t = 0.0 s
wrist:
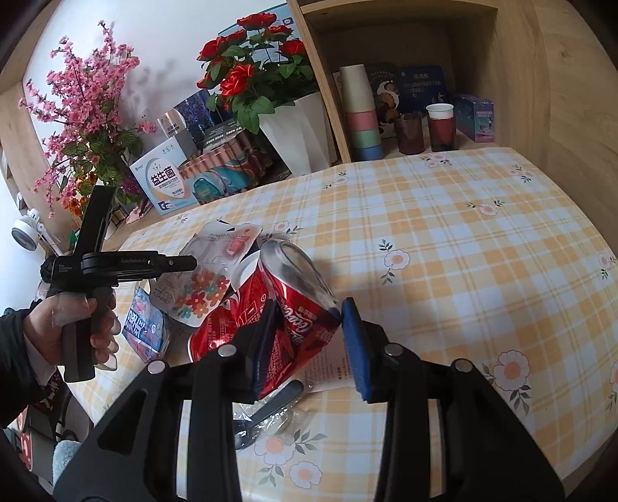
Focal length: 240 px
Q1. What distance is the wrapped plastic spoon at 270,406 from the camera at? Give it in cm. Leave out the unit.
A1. 16.3

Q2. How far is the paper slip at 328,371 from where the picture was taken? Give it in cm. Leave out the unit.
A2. 17.9

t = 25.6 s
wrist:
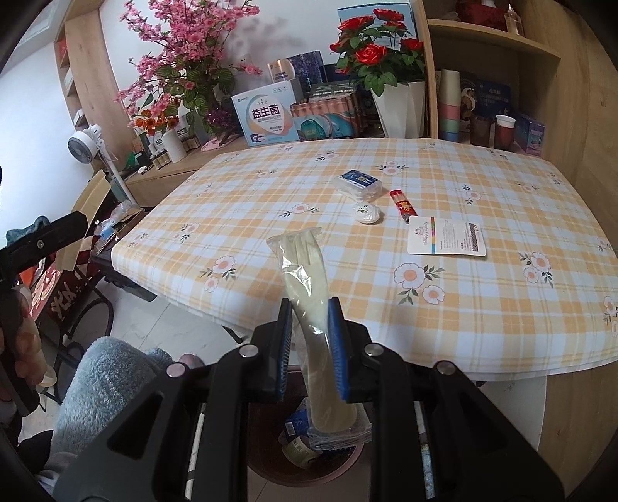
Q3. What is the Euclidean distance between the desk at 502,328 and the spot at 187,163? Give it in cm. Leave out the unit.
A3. 132.6

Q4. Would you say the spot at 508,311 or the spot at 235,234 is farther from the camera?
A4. spot at 235,234

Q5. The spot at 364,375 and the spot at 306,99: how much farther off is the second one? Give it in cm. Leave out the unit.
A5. 67.8

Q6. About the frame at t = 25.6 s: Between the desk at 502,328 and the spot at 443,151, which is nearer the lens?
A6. desk at 502,328

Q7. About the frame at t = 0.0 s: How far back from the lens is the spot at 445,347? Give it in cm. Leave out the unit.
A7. 17.0

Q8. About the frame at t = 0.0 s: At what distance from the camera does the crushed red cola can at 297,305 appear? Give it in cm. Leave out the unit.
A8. 10.2

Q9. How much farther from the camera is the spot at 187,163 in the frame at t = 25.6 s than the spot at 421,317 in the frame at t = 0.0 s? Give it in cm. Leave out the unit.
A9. 86.3

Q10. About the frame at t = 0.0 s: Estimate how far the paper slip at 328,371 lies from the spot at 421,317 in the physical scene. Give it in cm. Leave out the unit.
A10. 9.9

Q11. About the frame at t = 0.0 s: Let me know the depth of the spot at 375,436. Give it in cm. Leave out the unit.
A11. 13.6

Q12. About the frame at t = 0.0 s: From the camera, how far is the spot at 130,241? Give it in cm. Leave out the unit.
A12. 63.8

